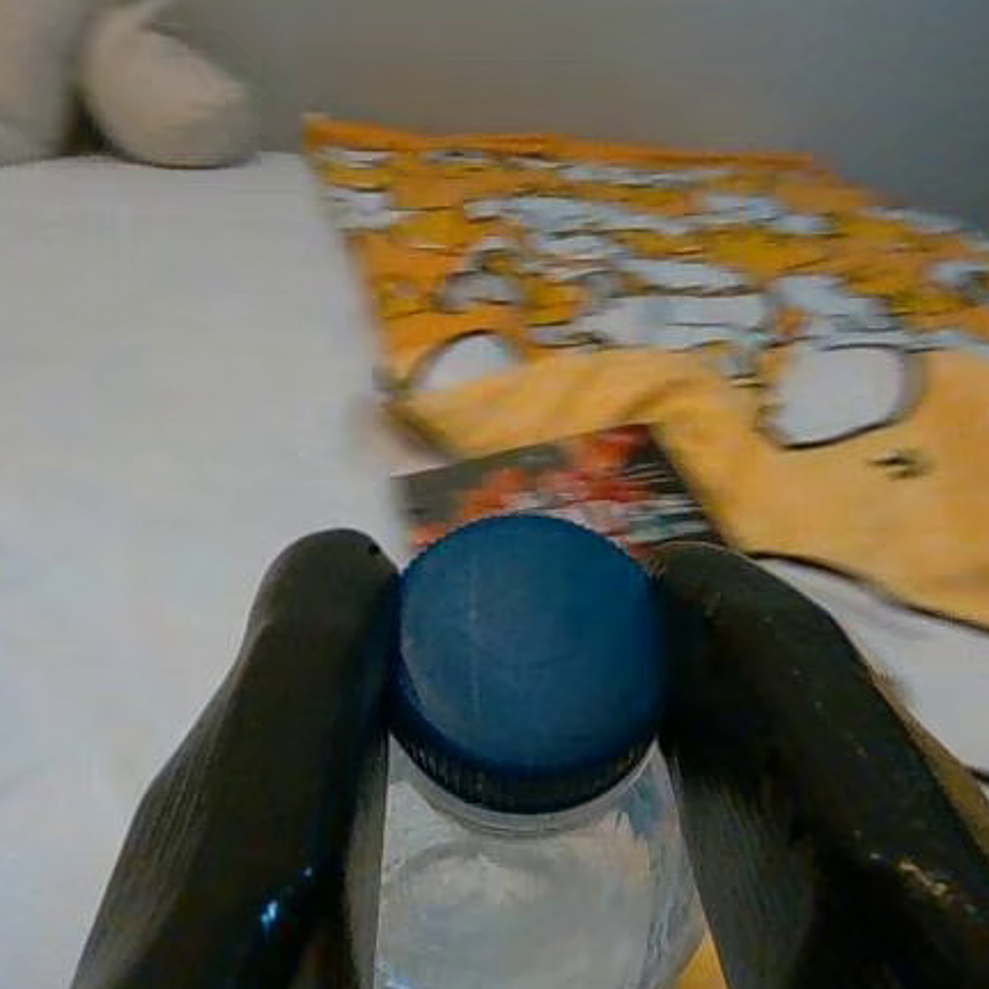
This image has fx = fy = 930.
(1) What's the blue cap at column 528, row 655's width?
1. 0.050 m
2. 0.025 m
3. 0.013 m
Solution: 2.
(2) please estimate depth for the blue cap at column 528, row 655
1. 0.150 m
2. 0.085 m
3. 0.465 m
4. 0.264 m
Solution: 2.
